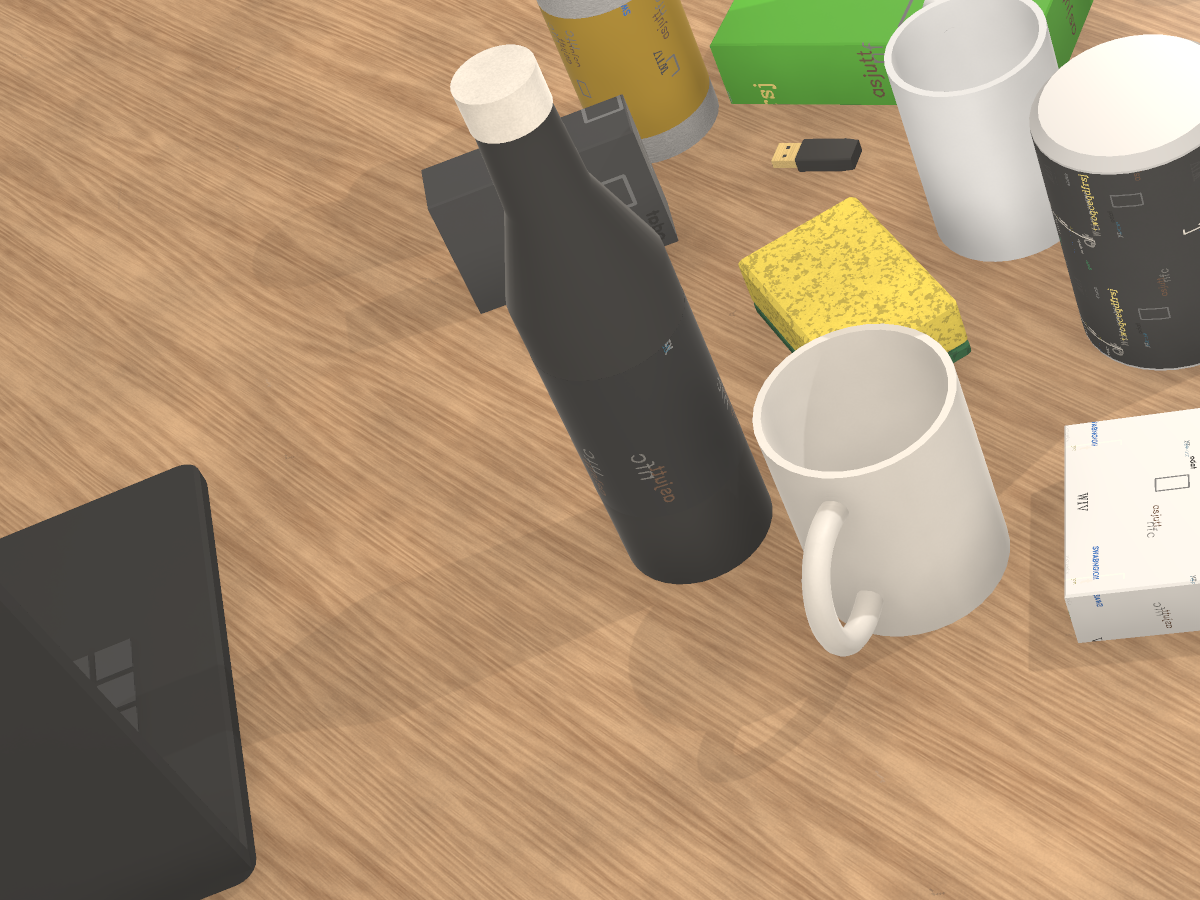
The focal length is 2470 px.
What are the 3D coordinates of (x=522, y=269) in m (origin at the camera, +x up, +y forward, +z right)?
(0.062, 0.852, -0.027)

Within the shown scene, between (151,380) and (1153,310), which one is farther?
(151,380)

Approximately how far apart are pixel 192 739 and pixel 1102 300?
1.273ft

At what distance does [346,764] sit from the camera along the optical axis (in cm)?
94.4

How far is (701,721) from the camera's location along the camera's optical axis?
90.2 centimetres

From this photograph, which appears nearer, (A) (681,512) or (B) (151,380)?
(A) (681,512)

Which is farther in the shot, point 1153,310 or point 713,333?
point 713,333

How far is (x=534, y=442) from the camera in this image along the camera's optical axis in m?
1.03

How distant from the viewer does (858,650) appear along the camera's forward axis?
2.852 feet

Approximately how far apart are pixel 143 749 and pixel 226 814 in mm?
96

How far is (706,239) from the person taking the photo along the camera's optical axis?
108.4 centimetres

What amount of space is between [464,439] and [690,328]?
0.621 ft

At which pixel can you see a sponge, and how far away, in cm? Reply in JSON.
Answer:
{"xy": [848, 282], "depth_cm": 99.0}

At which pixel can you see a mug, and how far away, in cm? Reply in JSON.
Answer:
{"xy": [976, 124], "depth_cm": 96.2}

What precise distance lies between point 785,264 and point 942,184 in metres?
0.07

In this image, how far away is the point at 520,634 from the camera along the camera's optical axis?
961 mm

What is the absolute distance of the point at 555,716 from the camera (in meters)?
0.93

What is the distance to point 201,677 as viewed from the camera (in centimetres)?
98.5

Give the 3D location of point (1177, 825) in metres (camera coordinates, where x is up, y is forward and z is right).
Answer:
(-0.123, 0.807, 0.189)
